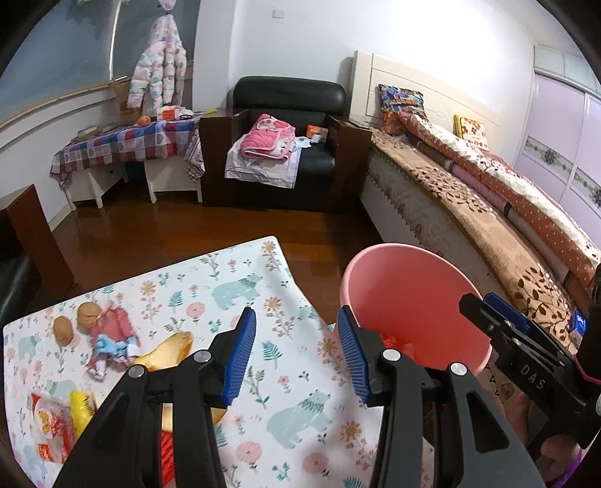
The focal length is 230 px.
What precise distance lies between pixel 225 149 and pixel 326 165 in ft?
1.767

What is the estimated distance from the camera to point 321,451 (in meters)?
0.149

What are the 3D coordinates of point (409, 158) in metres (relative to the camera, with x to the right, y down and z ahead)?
(0.500, -0.432, 0.895)

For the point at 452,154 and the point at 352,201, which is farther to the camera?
the point at 352,201

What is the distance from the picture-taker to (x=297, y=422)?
17.0 cm

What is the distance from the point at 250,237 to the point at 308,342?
965mm

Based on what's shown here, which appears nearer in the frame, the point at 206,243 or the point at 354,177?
the point at 206,243

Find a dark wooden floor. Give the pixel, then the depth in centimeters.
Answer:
(188, 233), 113.2 centimeters

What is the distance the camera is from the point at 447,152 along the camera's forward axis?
0.856 metres

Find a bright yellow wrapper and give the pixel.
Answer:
[81,411]

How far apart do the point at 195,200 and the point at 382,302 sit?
4.420 feet

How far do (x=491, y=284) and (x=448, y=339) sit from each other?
26.9 cm

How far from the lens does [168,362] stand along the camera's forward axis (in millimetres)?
186

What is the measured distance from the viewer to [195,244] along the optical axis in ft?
3.538

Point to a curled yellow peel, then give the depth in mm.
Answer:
[169, 349], 194 mm

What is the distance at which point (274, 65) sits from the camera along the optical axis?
1.307 meters

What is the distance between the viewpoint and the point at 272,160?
1085 millimetres

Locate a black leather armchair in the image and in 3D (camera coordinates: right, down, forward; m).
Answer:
[289,94], at (-0.059, -1.102, 1.314)

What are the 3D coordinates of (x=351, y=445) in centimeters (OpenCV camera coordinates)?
(4.8, 17.2, 15.3)

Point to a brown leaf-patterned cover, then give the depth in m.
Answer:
(470,210), 0.554 m

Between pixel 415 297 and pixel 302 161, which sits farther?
pixel 302 161

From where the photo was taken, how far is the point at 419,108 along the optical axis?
1301 mm
